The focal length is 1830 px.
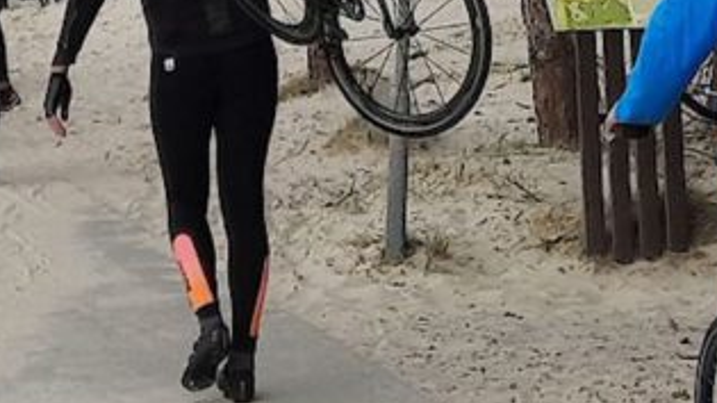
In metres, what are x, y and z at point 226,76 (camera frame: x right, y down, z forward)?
(-0.46, -0.44, 6.34)

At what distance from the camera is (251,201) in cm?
650

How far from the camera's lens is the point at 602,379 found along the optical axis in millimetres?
6934

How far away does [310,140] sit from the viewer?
40.9ft

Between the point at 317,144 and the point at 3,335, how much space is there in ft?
16.4

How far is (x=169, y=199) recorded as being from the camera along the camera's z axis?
258 inches

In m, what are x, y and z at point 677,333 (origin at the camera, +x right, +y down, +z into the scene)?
(1.33, 0.55, 7.72)

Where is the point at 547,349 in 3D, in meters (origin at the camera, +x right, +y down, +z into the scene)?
(0.76, 0.60, 7.42)

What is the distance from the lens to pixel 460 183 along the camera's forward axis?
1030cm

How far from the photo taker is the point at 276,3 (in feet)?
22.8

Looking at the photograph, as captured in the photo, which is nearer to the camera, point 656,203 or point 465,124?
point 656,203

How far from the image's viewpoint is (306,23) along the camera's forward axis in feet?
21.5

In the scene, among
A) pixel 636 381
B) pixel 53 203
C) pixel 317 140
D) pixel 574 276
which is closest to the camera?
pixel 636 381

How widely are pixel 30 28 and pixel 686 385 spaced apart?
13.9 meters

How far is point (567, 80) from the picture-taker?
11023 millimetres

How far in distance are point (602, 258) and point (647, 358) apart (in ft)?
5.39

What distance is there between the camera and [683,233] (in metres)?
8.88

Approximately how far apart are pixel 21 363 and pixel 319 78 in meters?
7.02

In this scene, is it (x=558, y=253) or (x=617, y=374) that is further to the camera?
(x=558, y=253)

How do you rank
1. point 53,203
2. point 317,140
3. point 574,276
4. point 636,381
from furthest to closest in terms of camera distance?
1. point 317,140
2. point 53,203
3. point 574,276
4. point 636,381

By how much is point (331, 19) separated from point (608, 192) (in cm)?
301

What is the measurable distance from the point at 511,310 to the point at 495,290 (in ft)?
1.30

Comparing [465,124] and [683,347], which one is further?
[465,124]
